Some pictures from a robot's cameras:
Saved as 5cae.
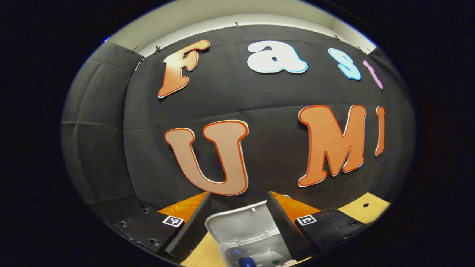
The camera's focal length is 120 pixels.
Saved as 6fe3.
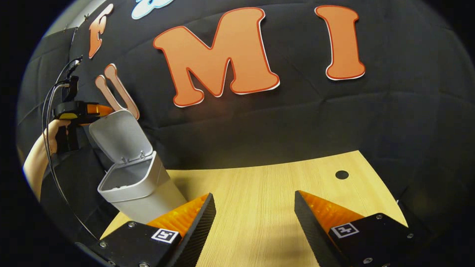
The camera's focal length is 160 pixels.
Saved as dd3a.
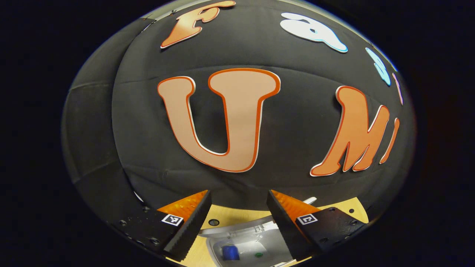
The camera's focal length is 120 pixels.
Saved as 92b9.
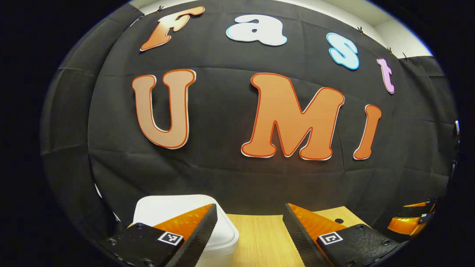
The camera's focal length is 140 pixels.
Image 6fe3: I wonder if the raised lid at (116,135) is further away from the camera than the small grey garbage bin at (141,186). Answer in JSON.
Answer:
{"estimate": true}
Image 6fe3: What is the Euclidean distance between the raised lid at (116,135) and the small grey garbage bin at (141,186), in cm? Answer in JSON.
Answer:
{"estimate_cm": 23.7}
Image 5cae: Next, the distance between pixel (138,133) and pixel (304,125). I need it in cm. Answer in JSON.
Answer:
{"estimate_cm": 73.4}
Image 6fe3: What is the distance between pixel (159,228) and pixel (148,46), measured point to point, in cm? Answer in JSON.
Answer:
{"estimate_cm": 59.2}
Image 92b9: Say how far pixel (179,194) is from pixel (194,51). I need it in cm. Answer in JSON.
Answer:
{"estimate_cm": 74.7}
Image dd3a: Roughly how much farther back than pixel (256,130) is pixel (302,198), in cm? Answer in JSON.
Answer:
{"estimate_cm": 15.0}
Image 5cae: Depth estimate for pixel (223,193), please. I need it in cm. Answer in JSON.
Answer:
{"estimate_cm": 43.4}
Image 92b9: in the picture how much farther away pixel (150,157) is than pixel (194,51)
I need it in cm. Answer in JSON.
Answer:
{"estimate_cm": 11.7}
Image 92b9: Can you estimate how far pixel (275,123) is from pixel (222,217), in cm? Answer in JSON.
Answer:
{"estimate_cm": 38.2}
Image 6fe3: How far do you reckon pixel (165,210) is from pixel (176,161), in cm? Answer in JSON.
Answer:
{"estimate_cm": 36.7}
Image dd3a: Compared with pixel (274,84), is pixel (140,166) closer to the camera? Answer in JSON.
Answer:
{"estimate": false}
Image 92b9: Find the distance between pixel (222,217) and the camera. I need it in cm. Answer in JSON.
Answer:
{"estimate_cm": 29.9}
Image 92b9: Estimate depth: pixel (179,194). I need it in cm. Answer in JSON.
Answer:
{"estimate_cm": 61.6}
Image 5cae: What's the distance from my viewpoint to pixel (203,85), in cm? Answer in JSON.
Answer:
{"estimate_cm": 42.6}
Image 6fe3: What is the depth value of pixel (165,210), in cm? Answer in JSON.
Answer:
{"estimate_cm": 38.8}
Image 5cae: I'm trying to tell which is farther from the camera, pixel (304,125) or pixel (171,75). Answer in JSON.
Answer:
{"estimate": "pixel (171,75)"}
